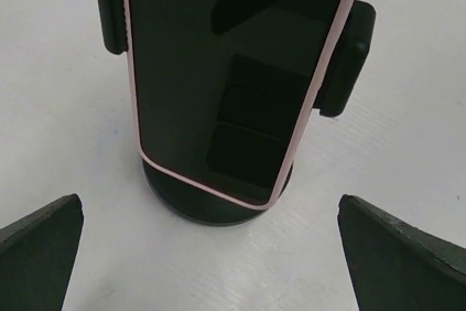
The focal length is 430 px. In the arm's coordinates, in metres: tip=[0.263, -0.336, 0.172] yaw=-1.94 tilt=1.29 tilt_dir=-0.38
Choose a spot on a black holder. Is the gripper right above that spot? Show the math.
Black holder: pixel (195, 204)
Spot straight below the gripper: (203, 273)
Error right in the image ≈ -0.006 m
Error up in the image ≈ 0.044 m
Image right, in the arm's axes = (cos(yaw), sin(yaw)) = (cos(-1.94), sin(-1.94)) = (-0.361, -0.933)
Image up, in the arm's axes = (-sin(yaw), cos(yaw)) = (0.933, -0.361)
Move = error right × image right + error up × image up = -0.006 × (-0.361, -0.933) + 0.044 × (0.933, -0.361) = (0.043, -0.010) m
Goal = tip + move = (0.263, -0.336) + (0.043, -0.010) = (0.306, -0.346) m
Distance to move = √(0.043² + (-0.010)²) = 0.044 m
Lined up (within 0.02 m)? 0.044 ≥ 0.02, so no
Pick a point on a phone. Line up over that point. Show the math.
Phone: pixel (229, 54)
Spot straight below the gripper: (203, 273)
Error right in the image ≈ 0.006 m
Error up in the image ≈ 0.046 m
Image right, in the arm's axes = (cos(yaw), sin(yaw)) = (cos(-1.94), sin(-1.94)) = (-0.361, -0.933)
Image up, in the arm's axes = (-sin(yaw), cos(yaw)) = (0.933, -0.361)
Move = error right × image right + error up × image up = 0.006 × (-0.361, -0.933) + 0.046 × (0.933, -0.361) = (0.041, -0.022) m
Goal = tip + move = (0.263, -0.336) + (0.041, -0.022) = (0.304, -0.358) m
Distance to move = √(0.041² + (-0.022)²) = 0.047 m
Lined up to begin with (within 0.02 m)? 0.047 ≥ 0.02, so no
